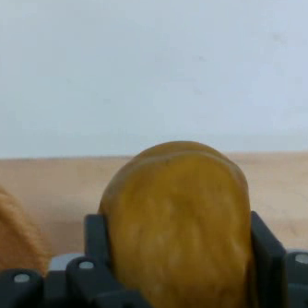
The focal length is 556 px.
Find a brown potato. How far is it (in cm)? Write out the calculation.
Location: (181, 225)
Edge pixels: (111, 246), (250, 230)
Size in pixels = sqrt((250 - 111)^2 + (246 - 230)^2) = 140 px
Real size ≈ 4.2 cm
Distance from the camera = focal length * real size / size in pixels = 556 * 4.2 / 140 = 16.7 cm
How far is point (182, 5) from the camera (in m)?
0.44
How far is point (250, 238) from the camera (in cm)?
17.0
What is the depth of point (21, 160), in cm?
37.3
